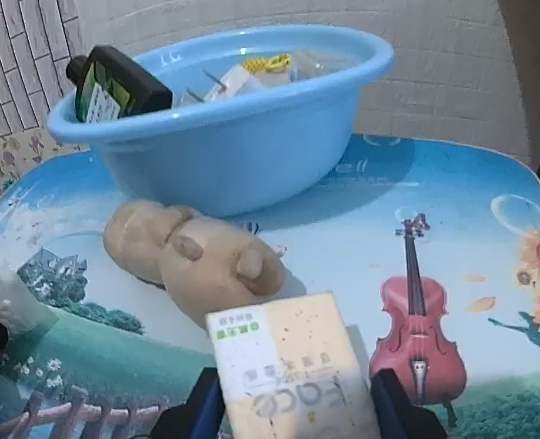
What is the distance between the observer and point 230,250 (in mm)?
154

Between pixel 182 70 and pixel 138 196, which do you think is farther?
pixel 182 70

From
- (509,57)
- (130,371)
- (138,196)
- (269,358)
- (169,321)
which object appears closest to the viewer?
(269,358)

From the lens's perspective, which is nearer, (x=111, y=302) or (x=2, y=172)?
(x=111, y=302)

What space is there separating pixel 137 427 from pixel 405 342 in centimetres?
13.2

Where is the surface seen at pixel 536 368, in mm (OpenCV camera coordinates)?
(129, 67, 128)

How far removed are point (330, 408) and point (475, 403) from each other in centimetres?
7.9

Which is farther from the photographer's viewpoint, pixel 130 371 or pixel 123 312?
pixel 123 312

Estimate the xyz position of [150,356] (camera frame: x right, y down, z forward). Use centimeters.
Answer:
(-6.2, 6.7, 16.6)

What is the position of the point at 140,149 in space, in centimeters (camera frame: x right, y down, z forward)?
(-7.0, -3.9, 18.4)

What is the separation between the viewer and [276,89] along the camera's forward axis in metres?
0.157

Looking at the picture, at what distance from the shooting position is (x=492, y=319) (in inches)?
6.10

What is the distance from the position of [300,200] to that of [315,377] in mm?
162

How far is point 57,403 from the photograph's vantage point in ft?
0.483

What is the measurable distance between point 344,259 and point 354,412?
4.48 inches

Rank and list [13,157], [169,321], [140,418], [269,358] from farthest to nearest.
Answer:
1. [13,157]
2. [169,321]
3. [140,418]
4. [269,358]

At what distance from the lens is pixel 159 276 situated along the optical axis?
17.5 cm

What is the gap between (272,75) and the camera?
0.249 m

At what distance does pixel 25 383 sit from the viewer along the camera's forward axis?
0.159 metres

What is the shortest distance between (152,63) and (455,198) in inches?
11.99

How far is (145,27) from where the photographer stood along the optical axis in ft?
2.326

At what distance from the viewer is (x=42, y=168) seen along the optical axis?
0.406 meters

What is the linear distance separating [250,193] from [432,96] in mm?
643
